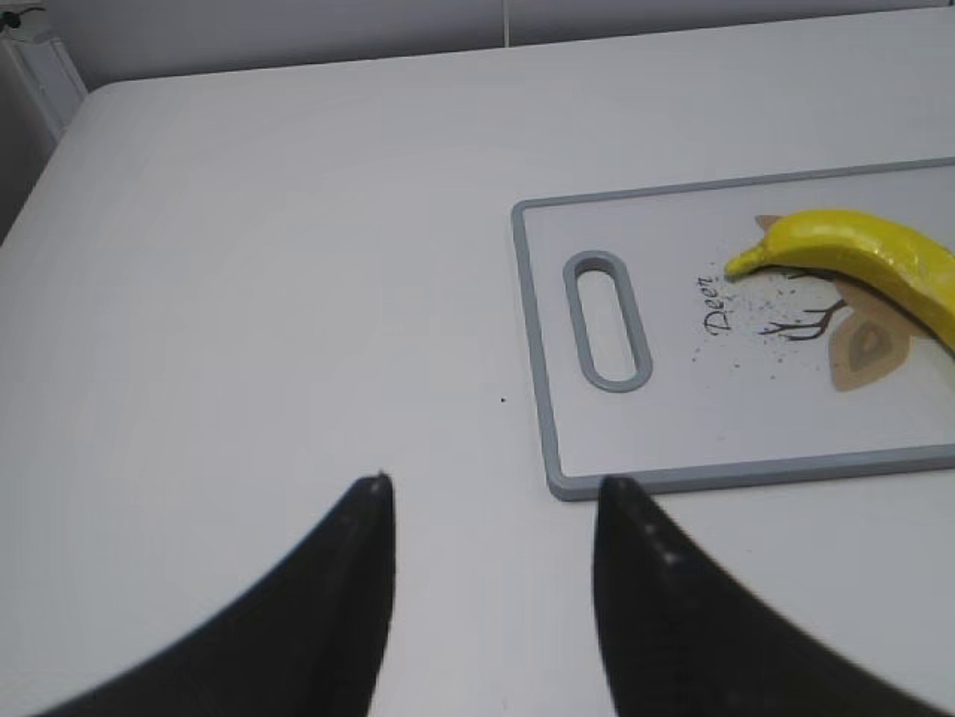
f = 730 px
What's the length of the vector from the banana located at (873, 250) to the handle located at (582, 262), in cm? Digits only.

16.7

What width must the gripper clear to close on the handle located at (582, 262), in cm? Digits only.

4.1

